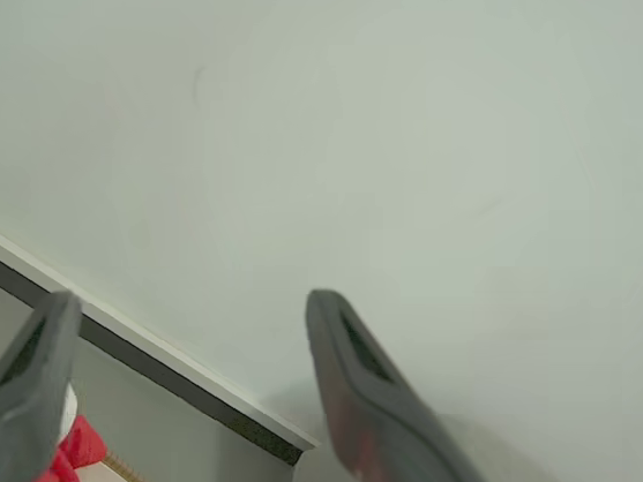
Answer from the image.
### camera to the spot at pixel column 161, row 316 distance pls
(in centimeters) No need to be exact. Digits only.
73

### From the camera's point of view, which is nearer: the spot at pixel column 240, row 36 or the spot at pixel column 567, row 125?
spot at pixel column 240, row 36

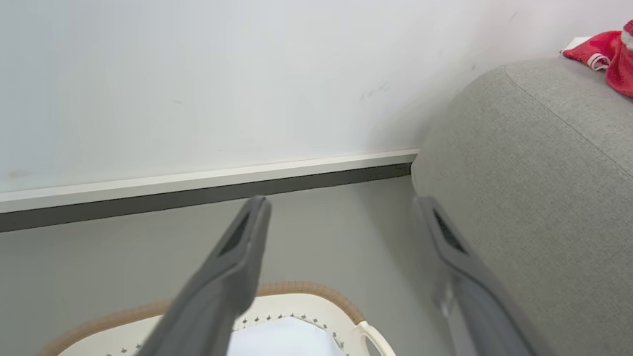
### camera to the basket at column 332, row 308 distance pls
(in centimeters) No need to be exact. Digits only.
37

### From the camera's point of view, which is nearer: the spot at pixel column 534, row 24 or the seat at column 592, row 229?
seat at column 592, row 229

